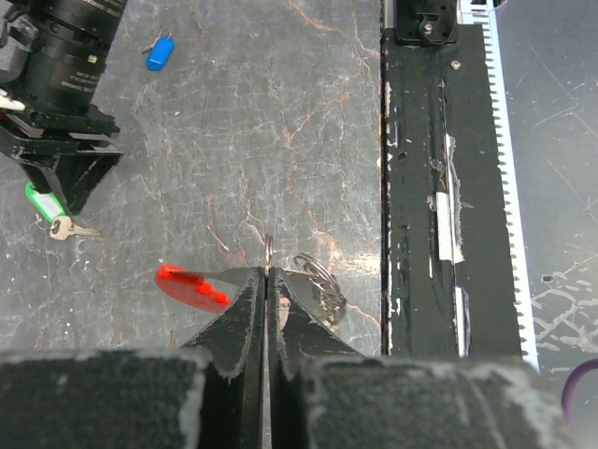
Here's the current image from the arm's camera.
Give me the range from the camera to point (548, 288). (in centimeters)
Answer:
38.0
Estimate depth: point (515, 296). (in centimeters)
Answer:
37.7
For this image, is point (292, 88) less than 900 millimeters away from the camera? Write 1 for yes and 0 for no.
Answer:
1
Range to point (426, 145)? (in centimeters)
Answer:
43.1
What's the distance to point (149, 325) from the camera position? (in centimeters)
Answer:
36.4
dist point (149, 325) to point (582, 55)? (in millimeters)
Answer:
544
